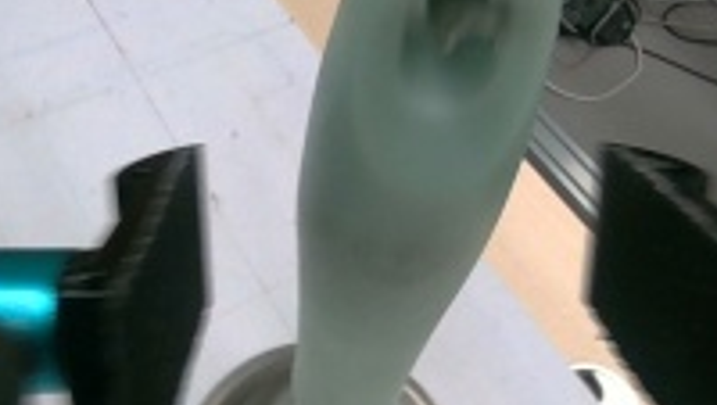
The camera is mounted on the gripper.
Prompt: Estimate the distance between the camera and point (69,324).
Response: About 0.070 metres.

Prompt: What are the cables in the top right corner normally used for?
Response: They are normally used to carry electricity or signals between devices.

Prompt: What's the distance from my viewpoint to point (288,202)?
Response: About 0.511 metres.

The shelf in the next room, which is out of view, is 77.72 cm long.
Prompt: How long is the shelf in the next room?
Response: The shelf in the next room is 77.72 cm long.

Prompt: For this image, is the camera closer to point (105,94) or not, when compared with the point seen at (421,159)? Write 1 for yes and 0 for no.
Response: 0

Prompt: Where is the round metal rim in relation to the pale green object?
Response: Around its lower end

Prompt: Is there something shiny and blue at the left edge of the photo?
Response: Yes, there is.

